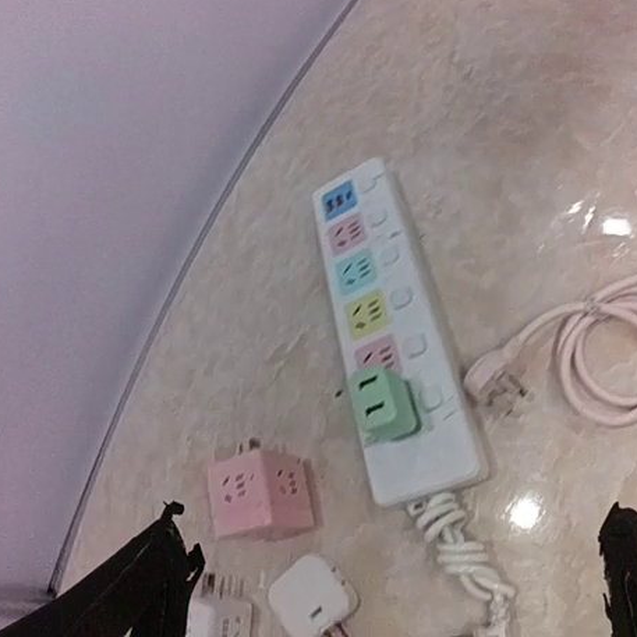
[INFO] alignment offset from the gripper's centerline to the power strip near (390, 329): right 0.003 m / down 0.092 m
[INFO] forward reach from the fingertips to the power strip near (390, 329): 0.259 m
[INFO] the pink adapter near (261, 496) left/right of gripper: left
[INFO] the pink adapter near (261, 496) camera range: 0.324 m
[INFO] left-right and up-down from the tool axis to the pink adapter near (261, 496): left 0.090 m / down 0.178 m
